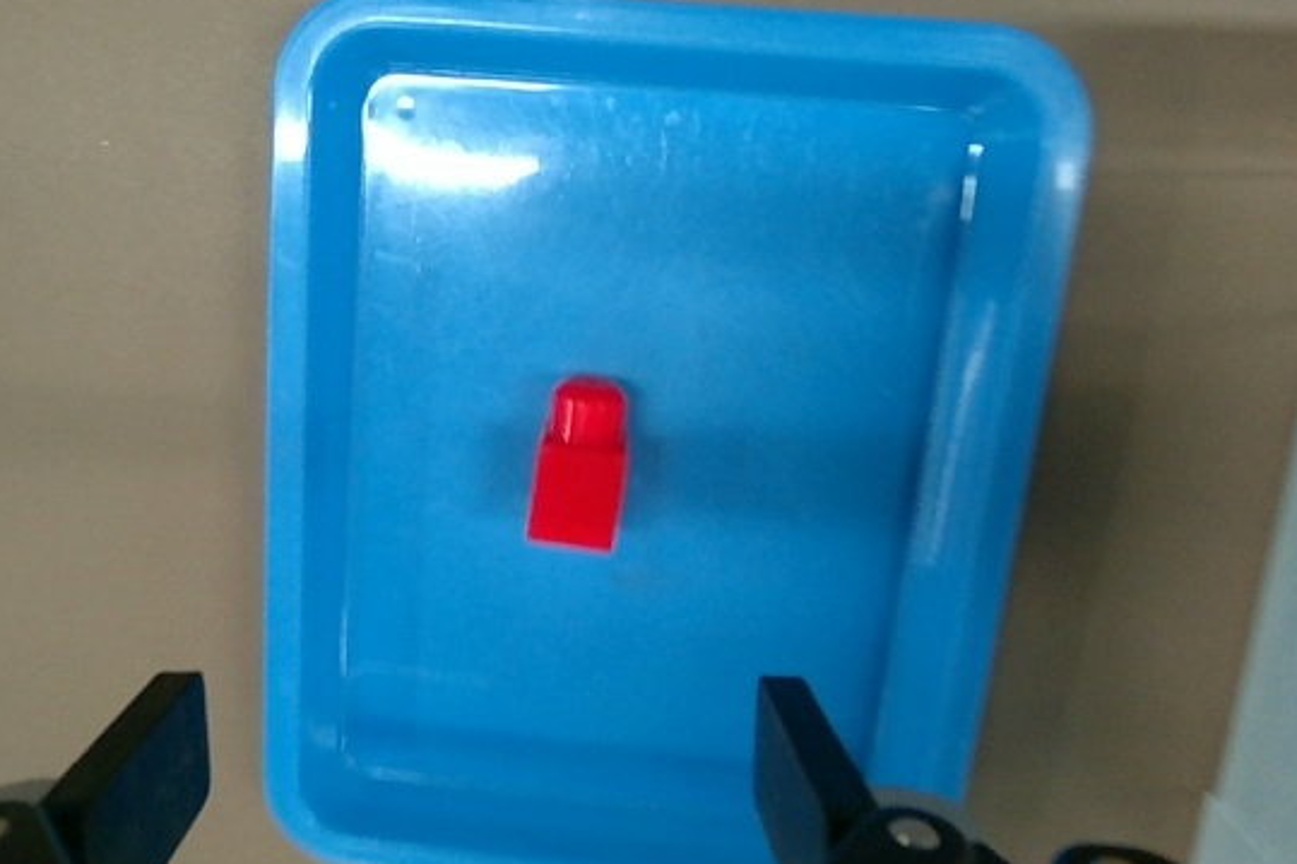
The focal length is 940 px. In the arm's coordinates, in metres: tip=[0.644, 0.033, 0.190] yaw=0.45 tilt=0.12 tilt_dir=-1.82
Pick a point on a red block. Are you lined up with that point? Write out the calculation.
Red block: at (581, 468)
Going straight down, the gripper lands at: (544, 475)
Gap right in the picture: about 0.012 m
Gap up in the picture: about 0.003 m
Picture right, in the arm's axes = (cos(yaw), sin(yaw)) = (cos(0.45), sin(0.45)) = (0.900, 0.435)
Picture up, in the arm's axes = (-sin(yaw), cos(yaw)) = (-0.435, 0.900)
Move = gap right * picture right + gap up * picture up = 0.012 * (0.900, 0.435) + 0.003 * (-0.435, 0.900) = (0.009, 0.008) m
Target = tip + move = (0.644, 0.033) + (0.009, 0.008) = (0.653, 0.041) m
Distance to move = sqrt(0.009^2 + 0.008^2) = 0.012 m
Lined up (within 0.02 m)? 0.012 < 0.02, so yes
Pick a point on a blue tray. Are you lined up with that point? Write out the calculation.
Blue tray: at (304, 393)
Going straight down, the gripper lands at: (544, 475)
Gap right in the picture: about -0.085 m
Gap up in the picture: about 0.029 m
Picture right, in the arm's axes = (cos(yaw), sin(yaw)) = (cos(0.45), sin(0.45)) = (0.900, 0.435)
Picture up, in the arm's axes = (-sin(yaw), cos(yaw)) = (-0.435, 0.900)
Move = gap right * picture right + gap up * picture up = -0.085 * (0.900, 0.435) + 0.029 * (-0.435, 0.900) = (-0.089, -0.011) m
Target = tip + move = (0.644, 0.033) + (-0.089, -0.011) = (0.555, 0.022) m
Distance to move = sqrt((-0.089)^2 + (-0.011)^2) = 0.090 m
Lined up (within 0.02 m)? 0.090 >= 0.02, so no
